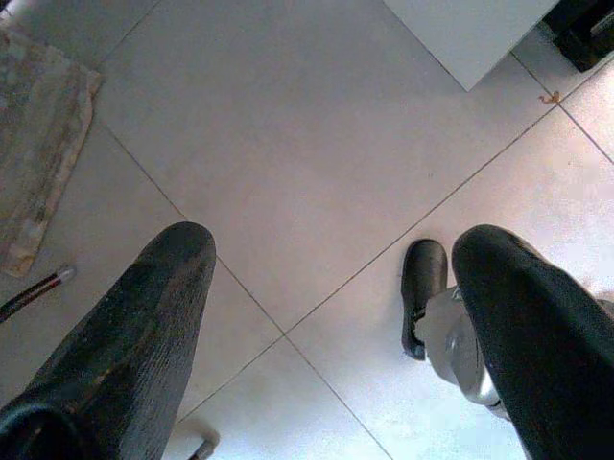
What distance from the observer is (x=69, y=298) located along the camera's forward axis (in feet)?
2.227

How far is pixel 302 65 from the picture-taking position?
62.0cm

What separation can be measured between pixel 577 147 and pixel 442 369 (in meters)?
0.426

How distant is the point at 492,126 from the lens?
23.03 inches

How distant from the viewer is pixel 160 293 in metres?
0.070

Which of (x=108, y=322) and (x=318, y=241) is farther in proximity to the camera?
(x=318, y=241)

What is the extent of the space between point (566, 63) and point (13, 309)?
3.131 ft

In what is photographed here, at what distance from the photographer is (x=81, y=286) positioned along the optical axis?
2.218 feet

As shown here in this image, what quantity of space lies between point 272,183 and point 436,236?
27.1 cm

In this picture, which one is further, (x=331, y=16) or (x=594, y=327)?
(x=331, y=16)

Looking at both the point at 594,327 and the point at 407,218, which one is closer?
the point at 594,327

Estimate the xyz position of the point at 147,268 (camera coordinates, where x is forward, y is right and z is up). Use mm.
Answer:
(77, -32, -8)

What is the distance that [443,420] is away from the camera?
606 mm

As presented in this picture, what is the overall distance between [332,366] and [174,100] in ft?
1.681

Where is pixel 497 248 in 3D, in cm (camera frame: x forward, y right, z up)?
(8.6, 4.2, -0.5)

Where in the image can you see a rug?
(38, 145)

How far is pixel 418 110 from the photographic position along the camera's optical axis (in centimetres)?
59.8

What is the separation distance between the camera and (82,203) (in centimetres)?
67.6
